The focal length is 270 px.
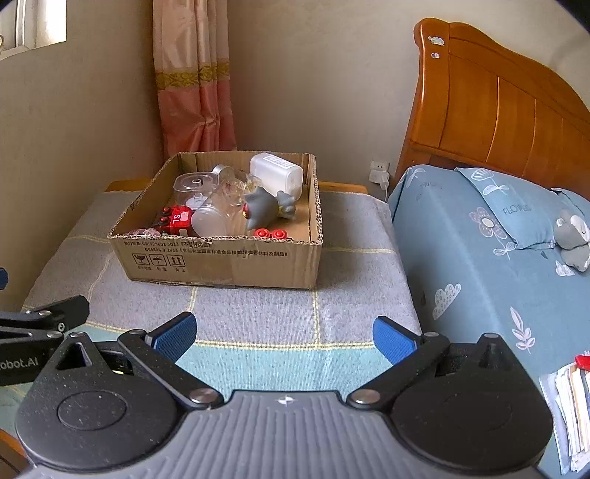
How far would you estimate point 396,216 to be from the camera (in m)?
1.014

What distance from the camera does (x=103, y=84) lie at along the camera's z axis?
0.459 meters

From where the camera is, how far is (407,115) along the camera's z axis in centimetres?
97.3

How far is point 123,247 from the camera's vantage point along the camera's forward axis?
11.18 inches

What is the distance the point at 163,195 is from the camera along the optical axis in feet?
1.379

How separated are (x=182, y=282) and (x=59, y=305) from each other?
21.4 cm

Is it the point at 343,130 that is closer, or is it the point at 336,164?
the point at 343,130

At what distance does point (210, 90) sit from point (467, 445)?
874mm

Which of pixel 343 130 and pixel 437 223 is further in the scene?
pixel 343 130

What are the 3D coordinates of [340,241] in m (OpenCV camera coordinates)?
(0.082, -0.017, 0.407)

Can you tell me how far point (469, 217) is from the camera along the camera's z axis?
0.689 metres

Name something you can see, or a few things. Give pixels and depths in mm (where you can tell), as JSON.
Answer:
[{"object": "wooden headboard", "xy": [498, 103], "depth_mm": 728}, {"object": "pink curtain", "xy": [195, 81], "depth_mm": 648}, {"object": "cardboard box", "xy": [221, 264], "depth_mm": 301}, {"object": "clear lidded tub", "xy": [195, 184]}, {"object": "red toy car", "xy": [177, 219], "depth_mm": 352}, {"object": "frosted round jar", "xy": [210, 221], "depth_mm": 344}]

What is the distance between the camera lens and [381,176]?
45.16 inches

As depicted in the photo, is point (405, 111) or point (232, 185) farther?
point (405, 111)

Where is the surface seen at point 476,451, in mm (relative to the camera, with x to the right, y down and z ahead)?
(36, 37, 31)

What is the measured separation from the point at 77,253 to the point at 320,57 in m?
1.017

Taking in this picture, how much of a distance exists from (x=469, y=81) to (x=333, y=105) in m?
0.577

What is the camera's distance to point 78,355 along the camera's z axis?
0.224ft
